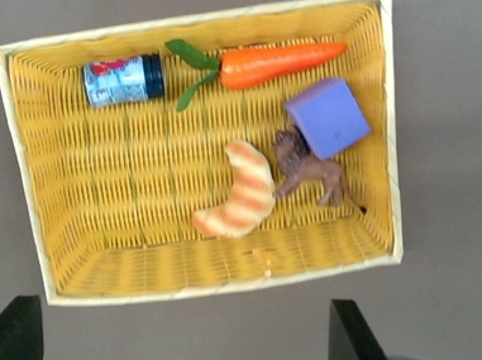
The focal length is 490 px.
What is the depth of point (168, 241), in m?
0.58
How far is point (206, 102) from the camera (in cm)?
54.8
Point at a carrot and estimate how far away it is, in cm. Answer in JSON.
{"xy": [243, 67], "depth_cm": 50.9}
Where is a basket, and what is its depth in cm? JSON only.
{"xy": [117, 177], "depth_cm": 55.9}
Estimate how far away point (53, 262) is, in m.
0.53
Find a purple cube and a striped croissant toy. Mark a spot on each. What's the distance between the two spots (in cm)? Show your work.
Purple cube: at (325, 111), depth ≈ 49.6 cm
Striped croissant toy: at (233, 219), depth ≈ 54.2 cm
Difference in the image plane ≈ 14.9 cm
Depth difference = 54.2 - 49.6 = 4.6 cm
Distance = sqrt(difference in the image plane^2 + depth difference^2) = sqrt(14.9^2 + 4.6^2) = 15.6 cm
